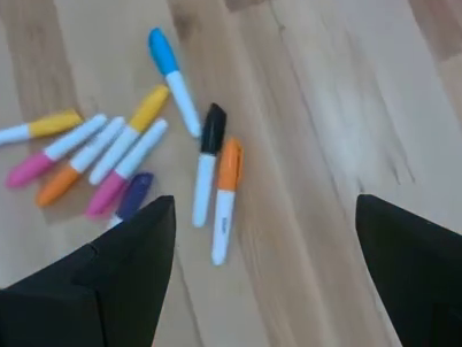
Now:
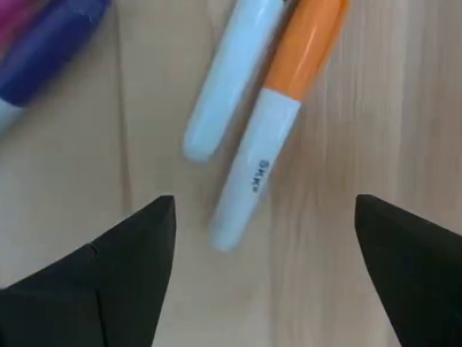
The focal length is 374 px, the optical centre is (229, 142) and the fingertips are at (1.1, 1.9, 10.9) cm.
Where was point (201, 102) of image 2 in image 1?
[194, 201]
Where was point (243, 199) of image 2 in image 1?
[220, 237]
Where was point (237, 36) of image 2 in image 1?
[201, 173]
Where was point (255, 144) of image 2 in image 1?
[220, 212]
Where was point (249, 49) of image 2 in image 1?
[207, 177]
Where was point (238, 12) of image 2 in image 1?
[199, 164]
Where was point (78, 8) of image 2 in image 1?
[142, 180]
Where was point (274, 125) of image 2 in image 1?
[225, 202]
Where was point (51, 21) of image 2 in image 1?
[134, 187]
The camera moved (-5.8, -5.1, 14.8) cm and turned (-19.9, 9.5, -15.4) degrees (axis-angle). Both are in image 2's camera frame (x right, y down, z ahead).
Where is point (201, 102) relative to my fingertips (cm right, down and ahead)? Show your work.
Same point in image 1: (194, 201)
Lens distortion: small
Without the rotation = (194, 201) rotated by (19.9, -9.5, 15.4) degrees = (132, 50)
Disparity in x = 132 - 201 = -69 px
Pixels from centre = 132 - 229 = -97 px
Depth = (focal length * move right - pixels from centre * move ahead) / disparity = (374 * (-5.8) - (-97) * 14.8) / (-69) = (-2169.2 - (-1435.6)) / (-69) = -733.6 / (-69) = 10.6 cm
Right of the camera = (x - centre x) * depth / focal length = (201 - 229) * 10.6 / 374 = -0.8 cm
Down from the camera = (y - centre y) * depth / focal length = (102 - 142) * 10.6 / 374 = -1.1 cm
Offset = (right, down, depth) - fingertips = (-0.8, -1.1, 10.6) - (1.1, 1.9, 10.9) = (-1.9, -3.0, -0.3) cm
Between the fingers? no
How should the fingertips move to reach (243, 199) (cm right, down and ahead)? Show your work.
Same point in image 1: (220, 237)
Lens distortion: small
Without the rotation = (220, 237) rotated by (19.9, -9.5, 15.4) degrees = (151, 93)
Disparity in y = 93 - 199 = -106 px
Pixels from centre = 93 - 142 = -49 px
Depth = (focal length * move down - pixels from centre * move ahead) / disparity = (374 * (-5.1) - (-49) * 14.8) / (-106) = (-1907.4 - (-725.2)) / (-106) = -1182.2 / (-106) = 11.2 cm
Right of the camera = (x - centre x) * depth / focal length = (243 - 229) * 11.2 / 374 = 0.4 cm
Down from the camera = (y - centre y) * depth / focal length = (199 - 142) * 11.2 / 374 = 1.7 cm
Offset = (right, down, depth) - fingertips = (0.4, 1.7, 11.2) - (1.1, 1.9, 10.9) = (-0.7, -0.2, 0.3) cm
Between the fingers? yes
